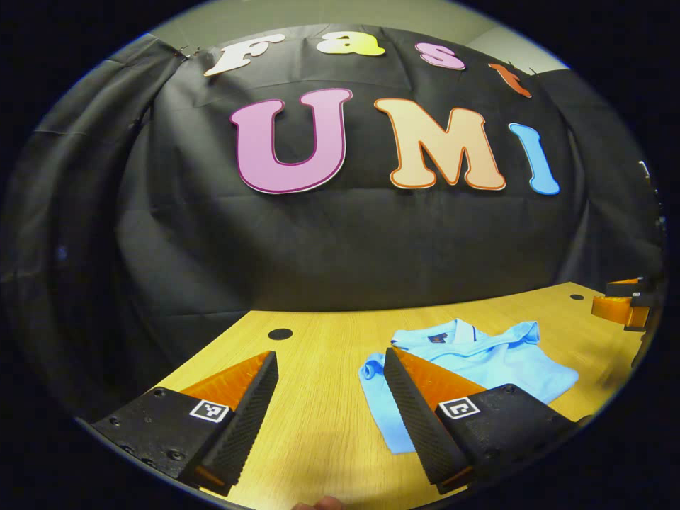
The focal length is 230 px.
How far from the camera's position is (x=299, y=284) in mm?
532

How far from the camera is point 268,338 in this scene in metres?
0.405

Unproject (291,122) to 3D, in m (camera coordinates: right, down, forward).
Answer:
(-0.119, -0.384, 0.478)

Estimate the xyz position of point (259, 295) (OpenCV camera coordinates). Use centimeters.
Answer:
(-20.3, 11.7, 54.0)

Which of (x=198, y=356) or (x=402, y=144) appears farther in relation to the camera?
(x=402, y=144)

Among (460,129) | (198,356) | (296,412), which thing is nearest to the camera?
(296,412)

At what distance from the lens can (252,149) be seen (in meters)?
0.484

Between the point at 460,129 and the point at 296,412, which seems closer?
the point at 296,412

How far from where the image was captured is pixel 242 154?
0.485m

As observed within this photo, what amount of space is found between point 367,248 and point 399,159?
25.7cm

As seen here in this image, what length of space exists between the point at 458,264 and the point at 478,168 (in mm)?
294

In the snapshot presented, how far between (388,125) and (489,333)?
0.577 meters

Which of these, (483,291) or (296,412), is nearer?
(296,412)

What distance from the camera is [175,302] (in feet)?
1.663

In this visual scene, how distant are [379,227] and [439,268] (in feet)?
0.607

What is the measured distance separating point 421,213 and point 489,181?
0.232 m

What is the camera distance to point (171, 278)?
50.1 cm

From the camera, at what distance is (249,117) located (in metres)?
0.472

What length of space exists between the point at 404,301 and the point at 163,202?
0.723 m

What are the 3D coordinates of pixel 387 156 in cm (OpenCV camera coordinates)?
(11.4, -26.6, 48.7)

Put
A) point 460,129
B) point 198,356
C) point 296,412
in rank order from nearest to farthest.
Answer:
1. point 296,412
2. point 198,356
3. point 460,129

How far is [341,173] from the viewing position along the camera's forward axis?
497 millimetres

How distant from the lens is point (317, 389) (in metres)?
0.252
